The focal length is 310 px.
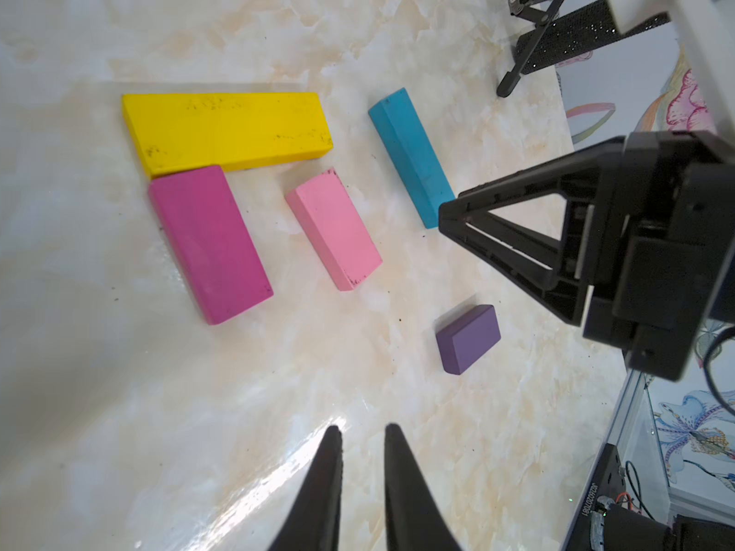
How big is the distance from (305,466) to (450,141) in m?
0.245

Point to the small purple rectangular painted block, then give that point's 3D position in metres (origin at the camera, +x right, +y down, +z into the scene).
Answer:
[468,337], at (0.075, 0.043, 0.231)

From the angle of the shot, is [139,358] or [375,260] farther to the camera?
[375,260]

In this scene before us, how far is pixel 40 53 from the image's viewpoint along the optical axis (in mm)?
112

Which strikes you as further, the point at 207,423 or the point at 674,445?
the point at 674,445

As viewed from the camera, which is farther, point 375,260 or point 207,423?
point 375,260

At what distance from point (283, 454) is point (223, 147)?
140 millimetres

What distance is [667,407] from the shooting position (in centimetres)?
55.1

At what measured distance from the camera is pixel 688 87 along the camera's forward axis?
39.2 centimetres

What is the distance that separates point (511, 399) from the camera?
287mm

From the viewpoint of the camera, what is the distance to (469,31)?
0.291 metres

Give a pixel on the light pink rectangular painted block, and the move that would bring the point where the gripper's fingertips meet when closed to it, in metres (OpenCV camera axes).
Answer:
(333, 228), offset (-0.018, -0.072, 0.070)

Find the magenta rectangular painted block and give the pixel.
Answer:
(208,242)

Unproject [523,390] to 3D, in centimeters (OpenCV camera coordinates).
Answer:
(15.1, 10.4, 30.2)

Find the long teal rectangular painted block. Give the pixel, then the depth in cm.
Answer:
(409, 152), 20.7 cm

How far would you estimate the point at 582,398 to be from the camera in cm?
38.4

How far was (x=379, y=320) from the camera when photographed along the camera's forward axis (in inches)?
7.85

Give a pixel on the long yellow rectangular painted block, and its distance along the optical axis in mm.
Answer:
(226,128), 135 mm

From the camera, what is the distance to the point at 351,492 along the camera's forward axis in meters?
0.179

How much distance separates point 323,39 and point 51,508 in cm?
24.2

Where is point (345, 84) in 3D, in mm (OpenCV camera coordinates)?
(-14, -115, 197)

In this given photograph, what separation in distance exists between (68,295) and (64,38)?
9.3cm

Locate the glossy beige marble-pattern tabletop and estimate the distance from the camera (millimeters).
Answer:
[70,405], 111 millimeters
